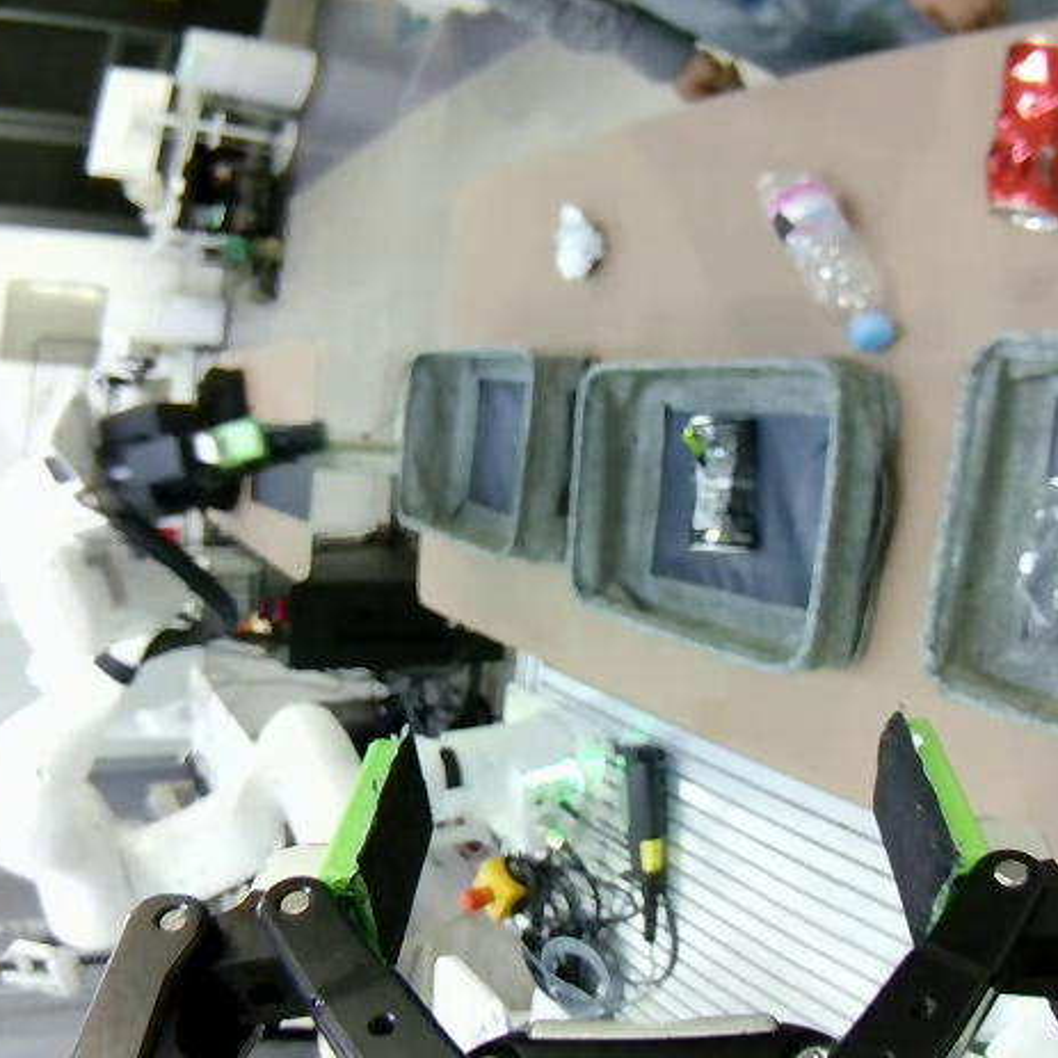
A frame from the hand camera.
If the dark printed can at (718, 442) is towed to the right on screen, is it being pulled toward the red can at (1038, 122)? Yes.
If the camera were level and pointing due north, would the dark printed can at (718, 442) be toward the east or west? East.
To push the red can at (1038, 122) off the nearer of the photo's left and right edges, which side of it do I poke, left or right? Left.
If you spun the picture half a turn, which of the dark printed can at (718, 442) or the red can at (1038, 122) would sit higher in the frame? The dark printed can.
